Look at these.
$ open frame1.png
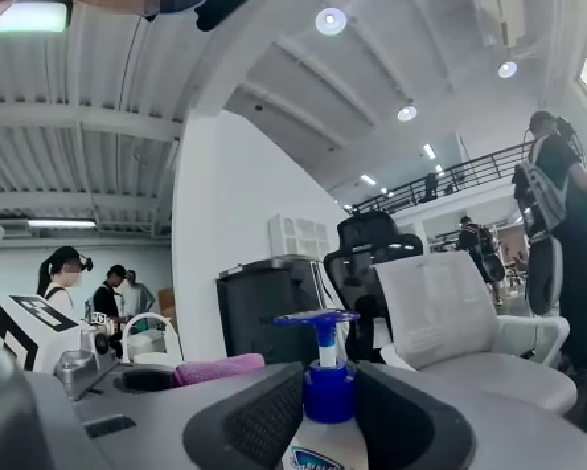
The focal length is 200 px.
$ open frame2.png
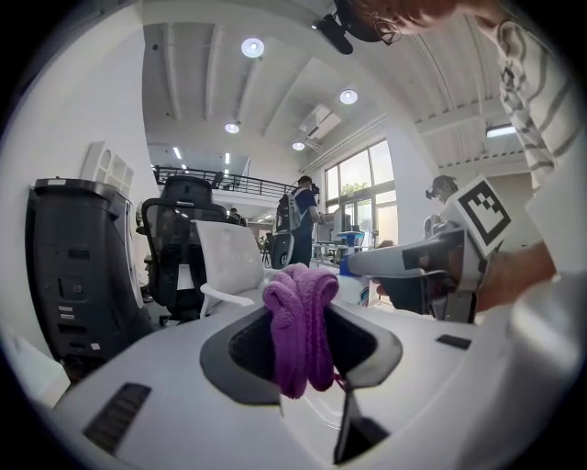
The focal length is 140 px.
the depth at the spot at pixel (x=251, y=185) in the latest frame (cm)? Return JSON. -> {"result_cm": 570}
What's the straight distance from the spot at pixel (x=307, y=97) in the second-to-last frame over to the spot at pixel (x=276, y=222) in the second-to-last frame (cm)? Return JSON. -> {"result_cm": 420}
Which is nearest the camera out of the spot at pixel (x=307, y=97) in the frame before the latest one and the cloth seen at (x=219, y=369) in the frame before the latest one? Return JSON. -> {"result": "cloth seen at (x=219, y=369) in the frame before the latest one"}
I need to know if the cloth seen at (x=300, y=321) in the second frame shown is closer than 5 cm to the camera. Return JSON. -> {"result": false}
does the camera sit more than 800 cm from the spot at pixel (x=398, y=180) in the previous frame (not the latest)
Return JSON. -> {"result": false}
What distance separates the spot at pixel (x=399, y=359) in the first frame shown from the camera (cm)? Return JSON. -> {"result_cm": 43}
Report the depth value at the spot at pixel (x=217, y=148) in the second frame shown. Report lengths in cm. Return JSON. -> {"result_cm": 490}
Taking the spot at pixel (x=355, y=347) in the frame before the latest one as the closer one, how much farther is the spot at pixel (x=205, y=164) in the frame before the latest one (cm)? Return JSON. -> {"result_cm": 51}
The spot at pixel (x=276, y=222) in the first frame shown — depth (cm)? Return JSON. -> {"result_cm": 268}
